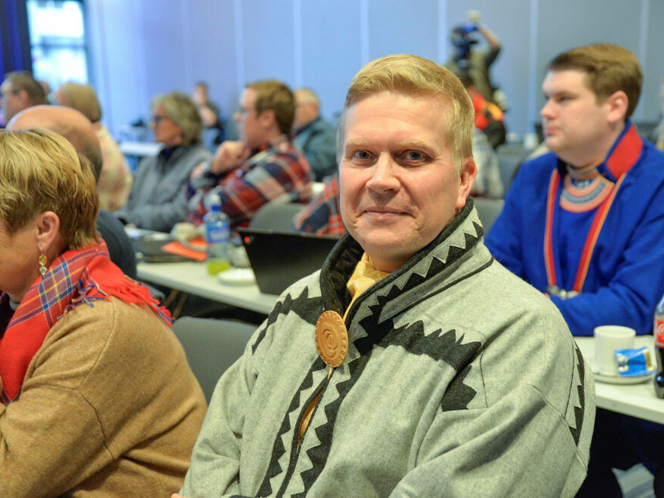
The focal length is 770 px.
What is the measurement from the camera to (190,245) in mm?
3383

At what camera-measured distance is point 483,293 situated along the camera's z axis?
46.0 inches

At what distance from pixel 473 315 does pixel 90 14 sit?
12700 millimetres

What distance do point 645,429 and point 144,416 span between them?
3.94 ft

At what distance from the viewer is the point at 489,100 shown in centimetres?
616

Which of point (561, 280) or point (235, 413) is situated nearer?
point (235, 413)

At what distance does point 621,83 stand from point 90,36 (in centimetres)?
1169

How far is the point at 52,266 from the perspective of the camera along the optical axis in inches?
58.2

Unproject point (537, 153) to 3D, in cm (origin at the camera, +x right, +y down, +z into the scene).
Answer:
(121, -57, 452)

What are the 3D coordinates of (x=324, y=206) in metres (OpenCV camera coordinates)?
(-0.03, -0.17, 3.14)

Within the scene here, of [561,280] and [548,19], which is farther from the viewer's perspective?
[548,19]

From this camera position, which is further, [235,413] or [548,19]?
[548,19]

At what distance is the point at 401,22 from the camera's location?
26.9 ft

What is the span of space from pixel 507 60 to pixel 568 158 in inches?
220

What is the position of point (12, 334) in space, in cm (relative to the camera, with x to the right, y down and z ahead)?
(-60, 16, 144)

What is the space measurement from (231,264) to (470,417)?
2.06 m

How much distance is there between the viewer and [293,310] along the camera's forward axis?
1380 mm

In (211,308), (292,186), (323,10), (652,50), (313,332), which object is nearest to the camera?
(313,332)

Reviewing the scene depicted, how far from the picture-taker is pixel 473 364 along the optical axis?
1.09m

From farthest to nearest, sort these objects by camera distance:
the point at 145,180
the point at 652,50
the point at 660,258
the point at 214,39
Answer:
the point at 214,39, the point at 652,50, the point at 145,180, the point at 660,258

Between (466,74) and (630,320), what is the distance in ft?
13.1

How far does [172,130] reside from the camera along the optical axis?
16.0 feet

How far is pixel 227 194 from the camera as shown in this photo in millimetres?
3867
